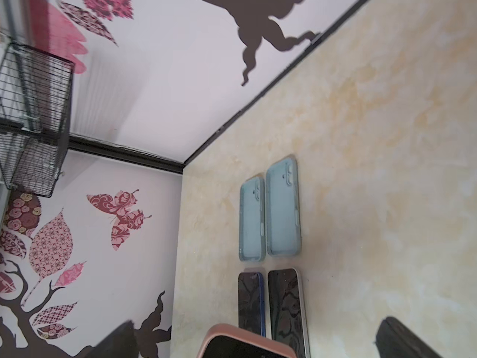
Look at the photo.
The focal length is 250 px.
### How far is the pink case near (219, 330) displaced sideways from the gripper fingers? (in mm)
Just about 26 millimetres to the left.

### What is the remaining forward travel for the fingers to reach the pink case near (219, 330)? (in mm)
The pink case near (219, 330): 56 millimetres.

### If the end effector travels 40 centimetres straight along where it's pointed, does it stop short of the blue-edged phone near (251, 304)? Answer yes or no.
No.

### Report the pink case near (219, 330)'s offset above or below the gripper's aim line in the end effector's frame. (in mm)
Shift 77 millimetres down.

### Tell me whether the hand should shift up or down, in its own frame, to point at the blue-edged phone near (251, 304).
Go down.

